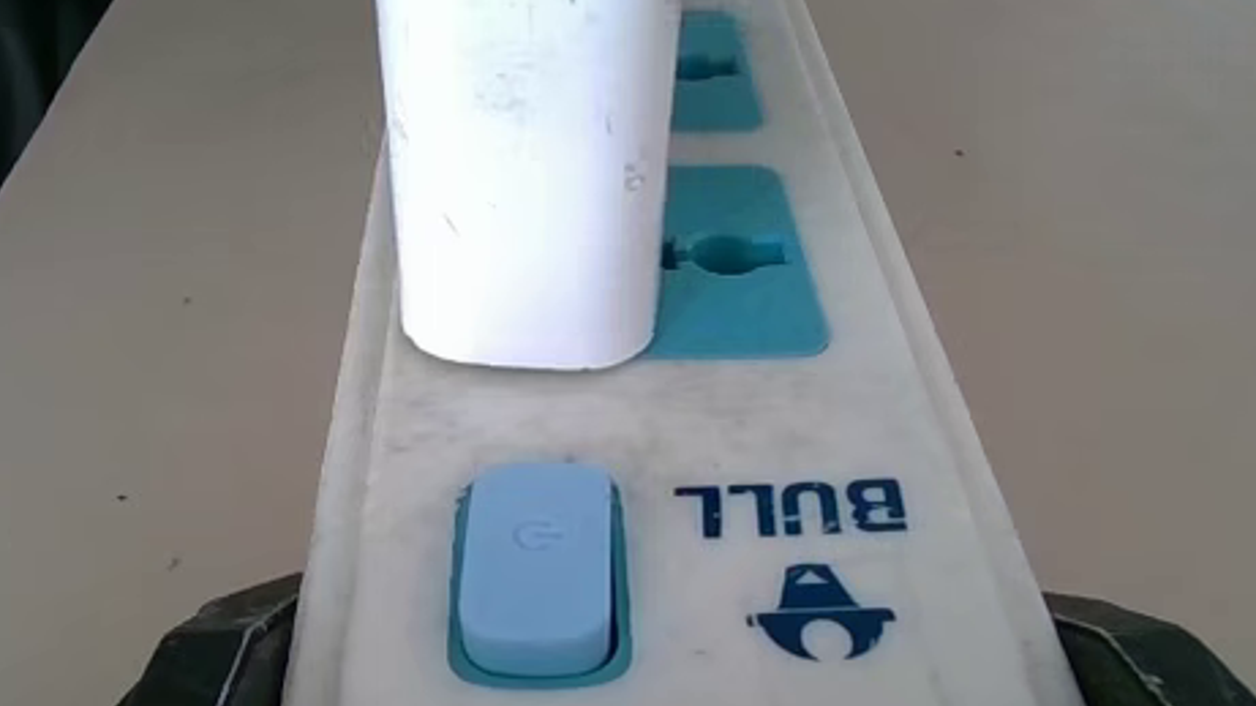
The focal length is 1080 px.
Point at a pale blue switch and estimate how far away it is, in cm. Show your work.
Pixel: (535, 568)
Endpoints: (456, 573), (619, 573)
Span in the image = 619 - 456 = 163 px
Actual span ~ 1.2 cm
Distance from the camera = focal length * actual span / span in the image = 1080 * 1.2 / 163 = 8.0 cm
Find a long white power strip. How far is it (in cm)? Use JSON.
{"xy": [660, 671], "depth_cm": 7.6}
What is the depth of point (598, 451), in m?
0.09
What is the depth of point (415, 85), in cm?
8.2
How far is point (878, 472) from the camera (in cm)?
8.9
